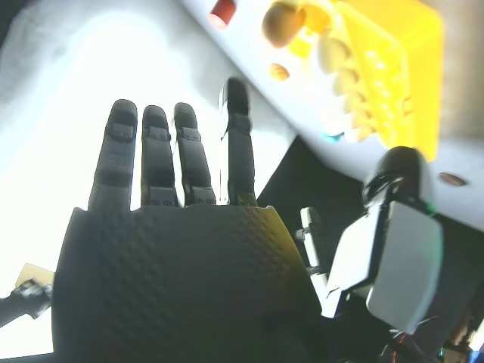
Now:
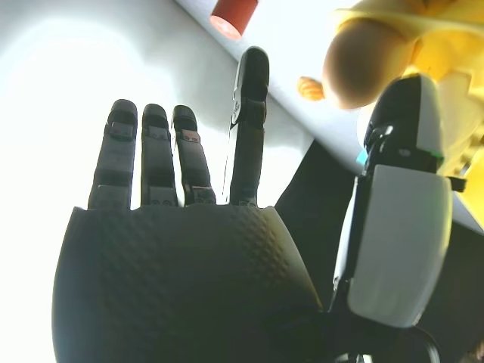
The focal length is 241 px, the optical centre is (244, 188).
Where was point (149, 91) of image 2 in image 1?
[169, 71]
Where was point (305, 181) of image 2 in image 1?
[289, 172]
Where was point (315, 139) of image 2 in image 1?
[298, 135]
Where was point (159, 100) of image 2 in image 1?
[175, 78]
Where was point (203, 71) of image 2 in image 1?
[208, 63]
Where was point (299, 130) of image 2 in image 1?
[283, 123]
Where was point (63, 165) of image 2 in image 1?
[105, 113]
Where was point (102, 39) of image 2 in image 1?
[143, 33]
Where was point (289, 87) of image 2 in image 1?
[268, 76]
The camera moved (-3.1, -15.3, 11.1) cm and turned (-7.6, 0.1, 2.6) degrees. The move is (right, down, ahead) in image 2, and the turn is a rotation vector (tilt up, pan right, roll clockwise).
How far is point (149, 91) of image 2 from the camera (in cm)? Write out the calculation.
Match in image 1: (169, 71)
Lens distortion: small
Corrected for the turn = (169, 71) rotated by (7.6, -0.1, -2.6) degrees = (156, 32)
Disparity in y = 32 - 91 = -59 px
Pixels from centre = 32 - 188 = -156 px
Depth = (focal length · move down - pixels from centre · move ahead) / disparity = (241 · (-15.3) - (-156) · 11.1) / (-59) = (-3687.3 - (-1731.6)) / (-59) = -1955.7 / (-59) = 33.1 cm
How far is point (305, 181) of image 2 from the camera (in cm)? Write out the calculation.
Match in image 1: (289, 172)
Lens distortion: small
Corrected for the turn = (289, 172) rotated by (7.6, -0.1, -2.6) degrees = (288, 137)
Disparity in y = 137 - 181 = -44 px
Pixels from centre = 137 - 188 = -51 px
Depth = (focal length · move down - pixels from centre · move ahead) / disparity = (241 · (-15.3) - (-51) · 11.1) / (-44) = (-3687.3 - (-566.1)) / (-44) = -3121.2 / (-44) = 70.9 cm
